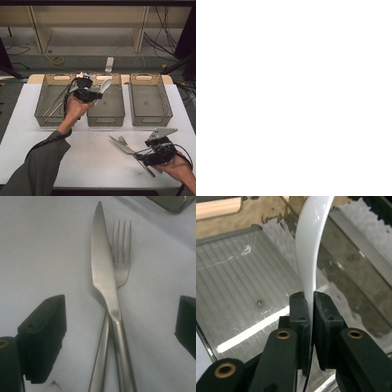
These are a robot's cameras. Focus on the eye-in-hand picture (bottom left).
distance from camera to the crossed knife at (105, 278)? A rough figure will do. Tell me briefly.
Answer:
The depth of the crossed knife at (105, 278) is 157 mm.
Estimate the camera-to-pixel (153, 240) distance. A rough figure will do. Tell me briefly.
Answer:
Pixel (153, 240) lies at roughly 184 mm from the camera.
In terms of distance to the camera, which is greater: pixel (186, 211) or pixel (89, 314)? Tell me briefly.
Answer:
For pixel (186, 211) versus pixel (89, 314), the deeper object is pixel (186, 211).
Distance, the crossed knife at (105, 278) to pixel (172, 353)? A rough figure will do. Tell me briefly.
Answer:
The actual distance between the crossed knife at (105, 278) and pixel (172, 353) is close to 84 mm.
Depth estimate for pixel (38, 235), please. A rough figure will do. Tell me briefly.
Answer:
The camera sees pixel (38, 235) at a depth of 202 mm.
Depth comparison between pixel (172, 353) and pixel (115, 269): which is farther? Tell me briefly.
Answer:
From the camera's viewpoint, the farther of pixel (172, 353) and pixel (115, 269) is pixel (115, 269).
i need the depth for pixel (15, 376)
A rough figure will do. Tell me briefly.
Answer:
In camera coordinates, pixel (15, 376) has a depth of 51 mm.
